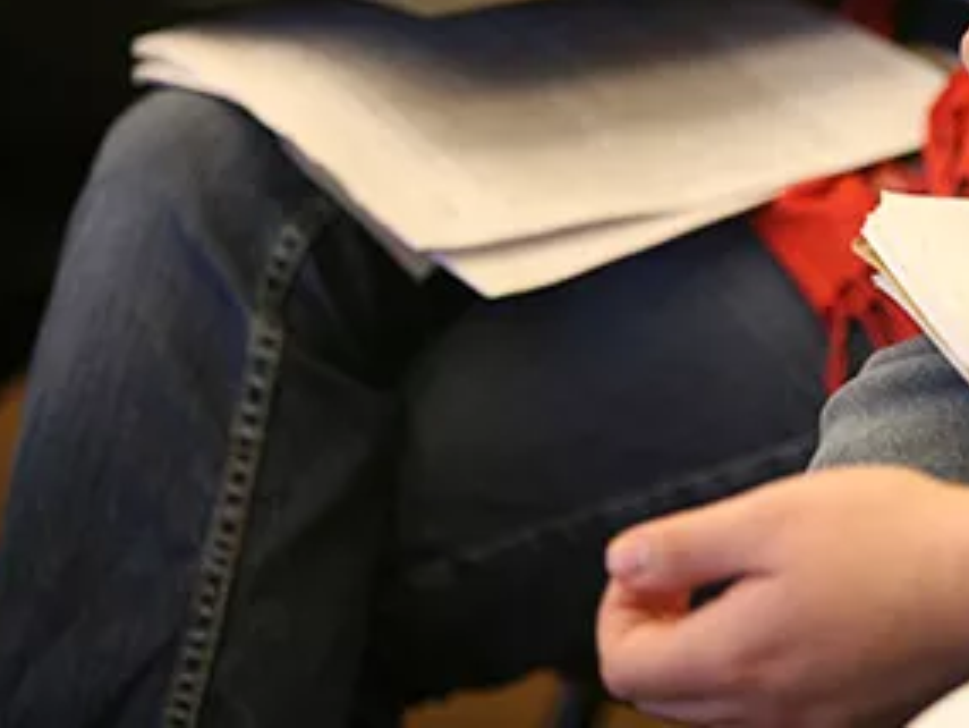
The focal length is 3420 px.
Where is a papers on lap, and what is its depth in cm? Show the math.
Pixel: (559, 113)
Edge pixels: (144, 79), (926, 107)
Size in the image = sqrt((926 - 144)^2 + (107 - 79)^2) = 783 px
True size: about 26.8 cm
Depth = focal length * true size / size in the image = 3420 * 26.8 / 783 = 117.1 cm
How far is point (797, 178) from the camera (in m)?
1.151
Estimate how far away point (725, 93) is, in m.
1.209
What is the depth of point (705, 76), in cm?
122.0
